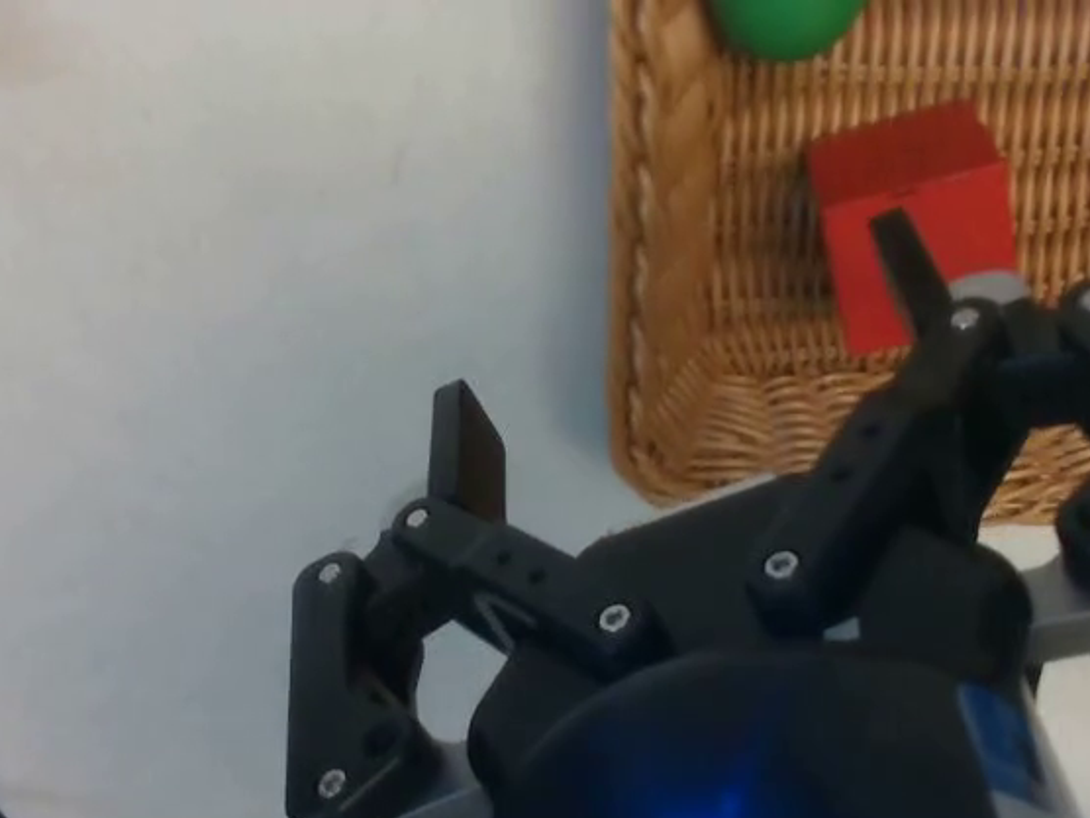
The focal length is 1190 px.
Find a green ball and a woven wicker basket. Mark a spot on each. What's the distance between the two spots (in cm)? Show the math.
Green ball: pixel (796, 38), depth ≈ 32.0 cm
Woven wicker basket: pixel (732, 373), depth ≈ 42.5 cm
Gap across the image ≈ 7.9 cm
Depth gap = 42.5 - 32.0 = 10.5 cm
Distance = sqrt(gap across the image^2 + depth gap^2) = sqrt(7.9^2 + 10.5^2) = 13.1 cm
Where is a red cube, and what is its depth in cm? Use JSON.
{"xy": [932, 161], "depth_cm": 33.2}
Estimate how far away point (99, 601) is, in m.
0.528
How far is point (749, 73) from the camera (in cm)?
36.3
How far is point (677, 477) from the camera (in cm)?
40.1
